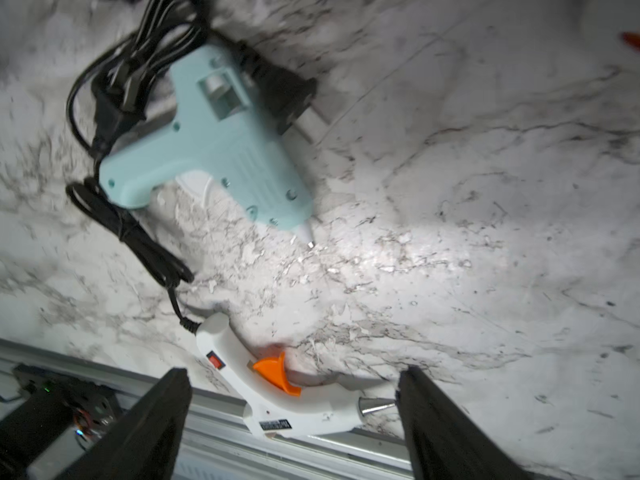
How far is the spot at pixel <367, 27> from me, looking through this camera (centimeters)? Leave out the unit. 12.7
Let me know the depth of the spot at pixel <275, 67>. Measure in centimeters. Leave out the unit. 13.4
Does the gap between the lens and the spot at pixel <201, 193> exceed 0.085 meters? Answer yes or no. Yes
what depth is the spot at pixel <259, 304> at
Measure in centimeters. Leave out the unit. 19.7
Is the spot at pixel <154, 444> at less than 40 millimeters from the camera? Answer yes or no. No
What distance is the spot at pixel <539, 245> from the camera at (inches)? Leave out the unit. 5.7
